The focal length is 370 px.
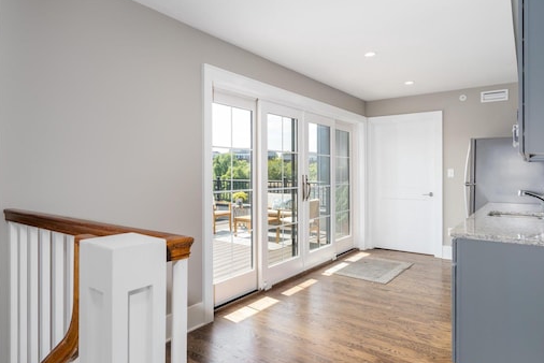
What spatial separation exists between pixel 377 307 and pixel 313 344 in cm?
97

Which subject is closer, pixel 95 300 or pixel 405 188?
pixel 95 300

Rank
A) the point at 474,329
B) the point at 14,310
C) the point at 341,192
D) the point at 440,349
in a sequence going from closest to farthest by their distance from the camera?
the point at 14,310 < the point at 474,329 < the point at 440,349 < the point at 341,192

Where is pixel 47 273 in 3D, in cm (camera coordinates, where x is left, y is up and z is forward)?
(86, -35, 137)

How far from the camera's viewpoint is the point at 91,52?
219 centimetres

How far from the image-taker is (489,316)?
2.03m

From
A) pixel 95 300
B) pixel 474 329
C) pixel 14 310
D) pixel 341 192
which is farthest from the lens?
pixel 341 192

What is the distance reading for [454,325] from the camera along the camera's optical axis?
84.5 inches

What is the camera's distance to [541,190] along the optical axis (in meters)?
3.95

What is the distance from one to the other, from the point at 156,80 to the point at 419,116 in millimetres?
4047

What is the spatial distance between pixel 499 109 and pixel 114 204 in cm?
480

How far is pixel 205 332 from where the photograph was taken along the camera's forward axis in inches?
108

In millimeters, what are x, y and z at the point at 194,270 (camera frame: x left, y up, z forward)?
(611, -695, 2839)

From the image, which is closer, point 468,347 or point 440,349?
point 468,347

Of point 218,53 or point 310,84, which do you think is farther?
point 310,84

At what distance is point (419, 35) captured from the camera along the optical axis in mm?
3135

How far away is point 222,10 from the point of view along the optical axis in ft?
8.45

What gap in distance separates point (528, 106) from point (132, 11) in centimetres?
240

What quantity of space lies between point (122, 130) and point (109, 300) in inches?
73.9

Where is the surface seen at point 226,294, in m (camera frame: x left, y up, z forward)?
(0.42, -1.04, 3.32)

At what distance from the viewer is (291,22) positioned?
9.18 feet

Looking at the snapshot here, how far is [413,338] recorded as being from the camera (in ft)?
8.82

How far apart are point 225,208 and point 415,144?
3451mm
